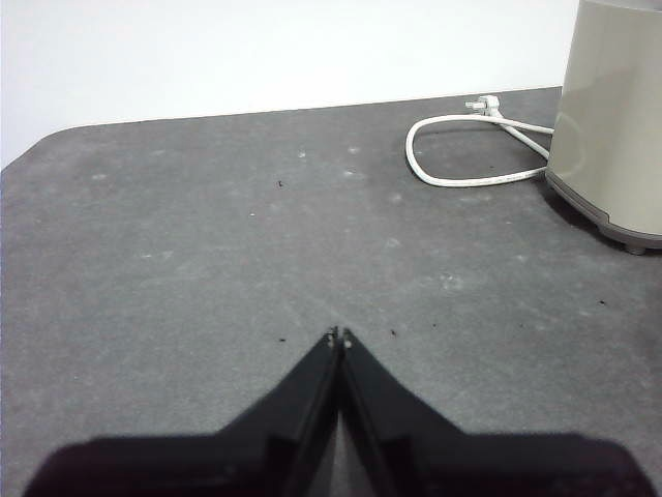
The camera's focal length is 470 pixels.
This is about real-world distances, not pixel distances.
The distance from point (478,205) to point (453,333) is 18.1 centimeters.
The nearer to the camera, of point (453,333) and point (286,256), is point (453,333).
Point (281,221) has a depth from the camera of 44.0 centimeters.
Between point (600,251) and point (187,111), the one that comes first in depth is point (600,251).
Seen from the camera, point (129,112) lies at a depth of 71.8 centimeters.
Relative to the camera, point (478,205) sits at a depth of 44.6 centimeters.
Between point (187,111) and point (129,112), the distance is 8.5 centimeters.
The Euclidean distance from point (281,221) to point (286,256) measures 6.1 centimeters.
